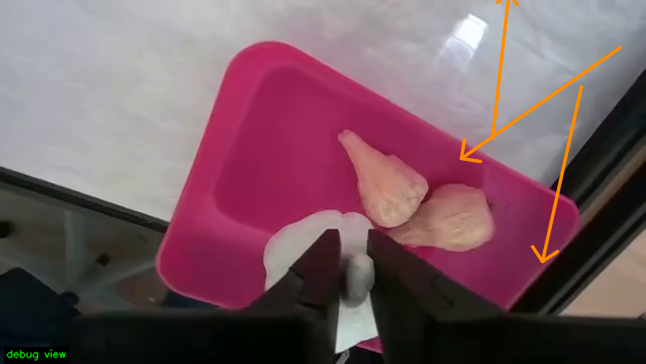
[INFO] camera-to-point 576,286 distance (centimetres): 24.7
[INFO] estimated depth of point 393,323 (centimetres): 7.7
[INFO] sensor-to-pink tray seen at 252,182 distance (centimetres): 20.7
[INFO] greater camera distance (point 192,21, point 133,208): point 133,208
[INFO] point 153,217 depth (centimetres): 21.2
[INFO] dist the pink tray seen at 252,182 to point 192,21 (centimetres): 9.4
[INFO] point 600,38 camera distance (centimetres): 18.6
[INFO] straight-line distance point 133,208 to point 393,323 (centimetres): 19.2
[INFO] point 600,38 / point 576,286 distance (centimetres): 17.5
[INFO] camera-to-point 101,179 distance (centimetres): 19.9
